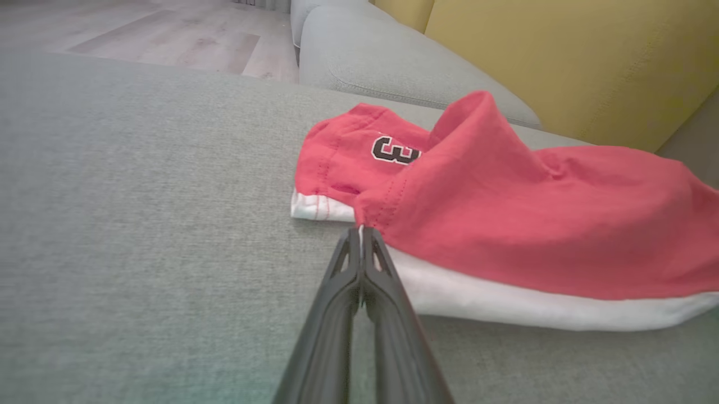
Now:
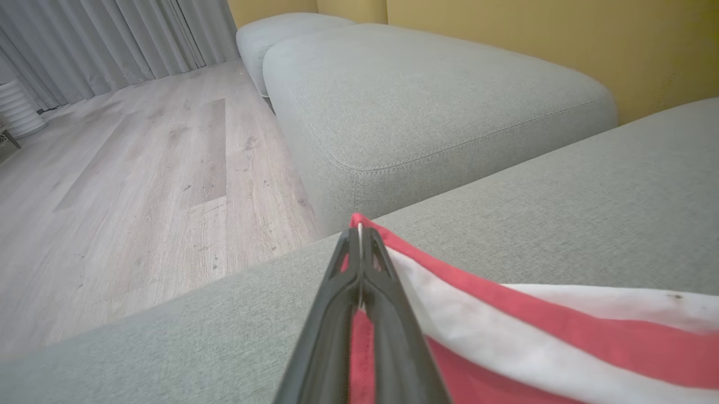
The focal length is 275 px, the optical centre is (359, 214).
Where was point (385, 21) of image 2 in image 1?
[422, 31]
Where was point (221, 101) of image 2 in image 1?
[256, 37]
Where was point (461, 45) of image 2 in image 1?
[461, 61]
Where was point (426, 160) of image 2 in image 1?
[391, 96]
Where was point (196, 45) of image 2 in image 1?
out of view
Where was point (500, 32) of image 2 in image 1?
[495, 67]
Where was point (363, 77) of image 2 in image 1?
[378, 42]
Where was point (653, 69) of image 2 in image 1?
[575, 121]
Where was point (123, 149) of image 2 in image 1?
[150, 33]
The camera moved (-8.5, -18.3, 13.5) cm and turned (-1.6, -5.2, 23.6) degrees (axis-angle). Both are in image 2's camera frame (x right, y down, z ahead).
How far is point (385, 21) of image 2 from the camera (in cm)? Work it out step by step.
Same point in image 1: (422, 31)
Lens distortion: small
With the camera's turn undone = (422, 31) rotated by (1.6, 5.2, -23.6) degrees = (366, 2)
Shift in x = 366 − 385 = -19 px
Pixels from centre = 366 − 359 = 7 px
Depth = (focal length × move right − pixels from centre × move ahead) / shift = (275 × (-8.5) − 7 × 13.5) / (-19) = (-2337.5 − 94.5) / (-19) = -2432 / (-19) = 128.0 cm
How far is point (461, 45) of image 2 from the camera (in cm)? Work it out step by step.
Same point in image 1: (461, 61)
Lens distortion: small
With the camera's turn undone = (461, 61) rotated by (1.6, 5.2, -23.6) degrees = (416, 12)
Shift in x = 416 − 461 = -45 px
Pixels from centre = 416 − 359 = 57 px
Depth = (focal length × move right − pixels from centre × move ahead) / shift = (275 × (-8.5) − 57 × 13.5) / (-45) = (-2337.5 − 769.5) / (-45) = -3107 / (-45) = 69.0 cm
